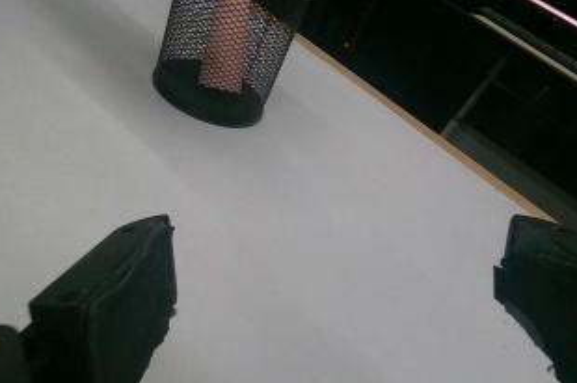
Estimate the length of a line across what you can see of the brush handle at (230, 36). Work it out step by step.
Physical span ≈ 2.2 cm
Edge pixels: (208, 34), (245, 39)
Span in the image = √((245 − 208)² + (39 − 34)²) = 37 px
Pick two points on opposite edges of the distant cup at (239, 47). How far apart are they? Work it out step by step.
Physical span ≈ 7.6 cm
Edge pixels: (166, 29), (283, 59)
Span in the image = √((283 − 166)² + (59 − 29)²) = 121 px
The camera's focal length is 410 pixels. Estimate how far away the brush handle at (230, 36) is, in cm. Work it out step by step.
Depth = focal length × physical span ÷ span in the image = 410 × 2.2 ÷ 37 = 24.4 cm
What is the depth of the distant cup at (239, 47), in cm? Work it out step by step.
Depth = focal length × physical span ÷ span in the image = 410 × 7.6 ÷ 121 = 25.8 cm
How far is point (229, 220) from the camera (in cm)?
21.3
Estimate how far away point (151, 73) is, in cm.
28.9
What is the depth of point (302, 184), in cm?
26.8
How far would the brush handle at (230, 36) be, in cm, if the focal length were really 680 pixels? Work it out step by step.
Depth = focal length × physical span ÷ span in the image = 680 × 2.2 ÷ 37 = 40.4 cm
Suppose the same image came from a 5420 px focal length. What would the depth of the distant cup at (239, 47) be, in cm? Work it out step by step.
Depth = focal length × physical span ÷ span in the image = 5420 × 7.6 ÷ 121 = 340.4 cm
